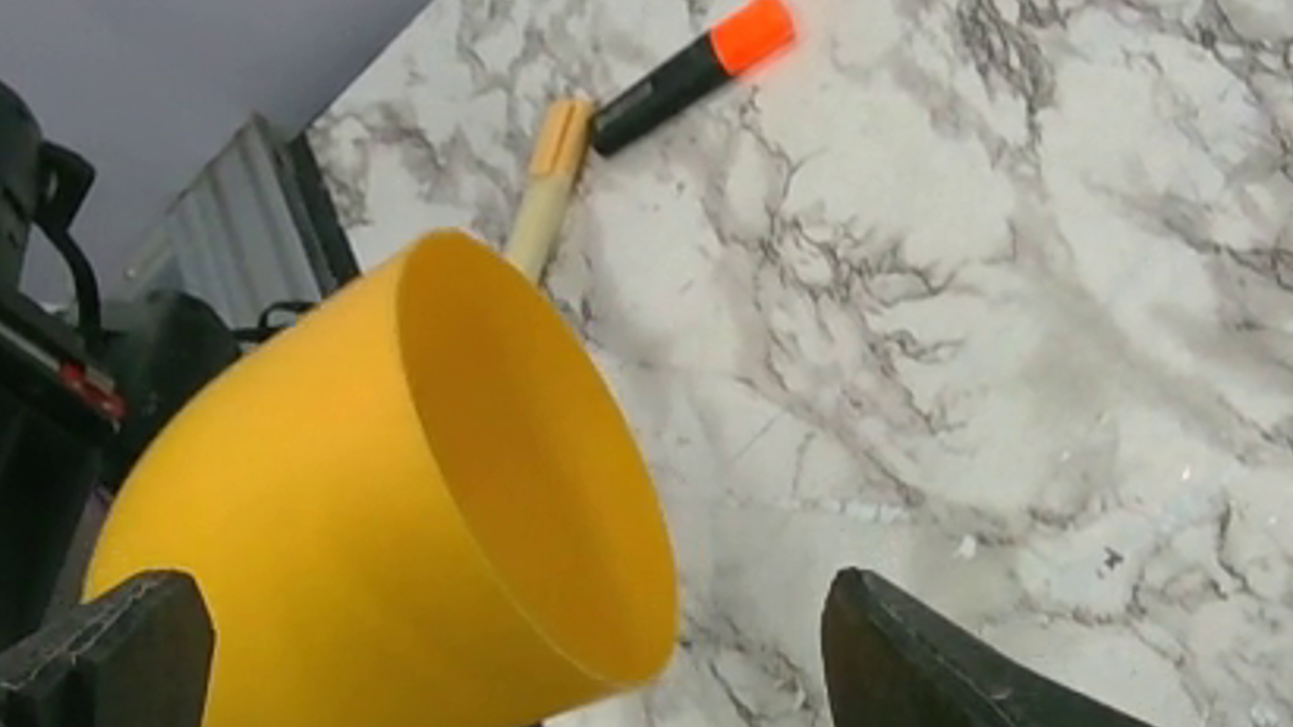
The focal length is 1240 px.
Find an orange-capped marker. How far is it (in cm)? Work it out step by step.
Position in the image: (753, 33)
Edge pixels: (592, 134), (786, 12)
Apparent size = √((786 - 592)² + (134 - 12)²) = 229 px
Real size ≈ 10.4 cm
Distance = focal length · real size / apparent size = 1240 · 10.4 / 229 = 56.3 cm
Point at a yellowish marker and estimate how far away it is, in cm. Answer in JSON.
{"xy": [564, 130], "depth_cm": 59.3}
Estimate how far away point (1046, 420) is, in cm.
41.3
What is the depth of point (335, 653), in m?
0.184
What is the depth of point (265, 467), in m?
0.187
